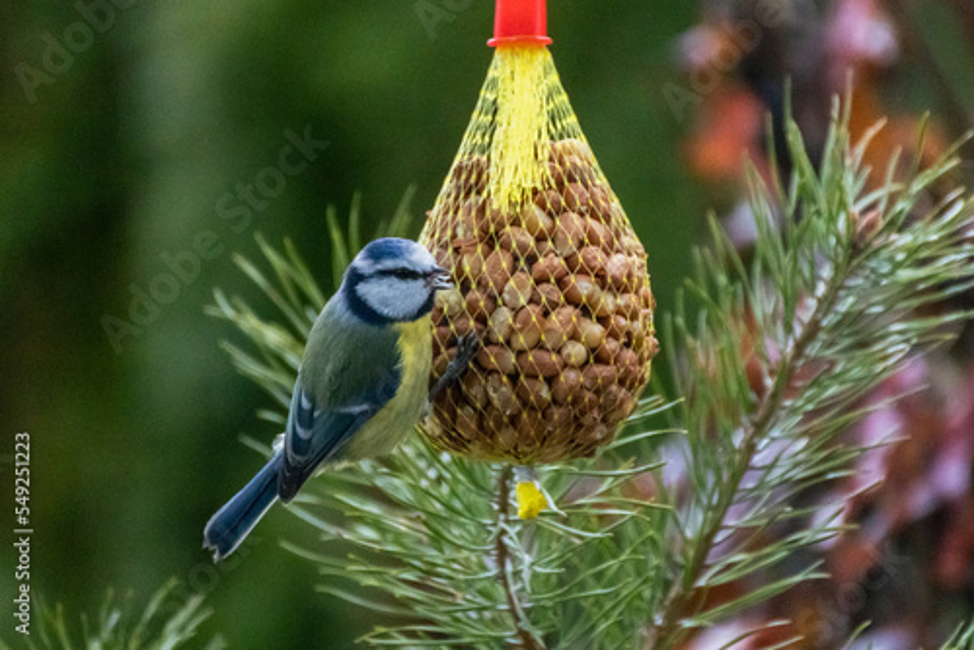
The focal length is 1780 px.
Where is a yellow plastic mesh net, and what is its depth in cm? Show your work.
Pixel: (534, 281)
Opposite edges: (523, 43), (546, 460)
Apparent size = √((546 - 523)² + (460 - 43)²) = 418 px
Actual size ≈ 12.6 cm
Distance = focal length × actual size / apparent size = 1780 × 12.6 / 418 = 53.7 cm
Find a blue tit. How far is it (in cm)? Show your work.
Pixel: (347, 382)
Opposite edges: (223, 557), (429, 253)
Apparent size = √((429 - 223)² + (557 - 253)²) = 367 px
Actual size ≈ 12.1 cm
Distance = focal length × actual size / apparent size = 1780 × 12.1 / 367 = 58.7 cm
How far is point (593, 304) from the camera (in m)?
0.535
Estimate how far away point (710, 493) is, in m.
0.519
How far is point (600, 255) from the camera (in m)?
0.537
